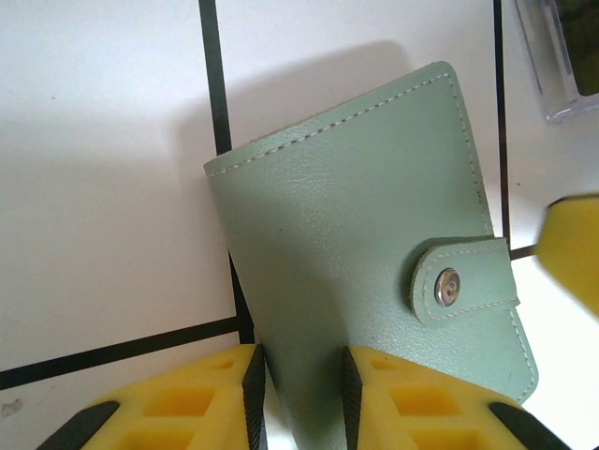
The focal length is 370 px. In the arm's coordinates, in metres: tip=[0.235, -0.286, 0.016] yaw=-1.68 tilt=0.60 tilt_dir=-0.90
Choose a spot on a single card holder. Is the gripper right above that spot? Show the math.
Single card holder: pixel (356, 244)
Spot straight below the gripper: (303, 362)
Offset right in the image ≈ 0.011 m
Offset up in the image ≈ 0.030 m
Image right, in the arm's axes = (cos(yaw), sin(yaw)) = (cos(-1.68), sin(-1.68)) = (-0.109, -0.994)
Image up, in the arm's axes = (-sin(yaw), cos(yaw)) = (0.994, -0.109)
Move = offset right × image right + offset up × image up = 0.011 × (-0.109, -0.994) + 0.030 × (0.994, -0.109) = (0.029, -0.014) m
Goal = tip + move = (0.235, -0.286) + (0.029, -0.014) = (0.264, -0.300) m
Length of the move = √(0.029² + (-0.014)²) = 0.032 m
Lined up (within 0.02 m)? 0.032 ≥ 0.02, so no
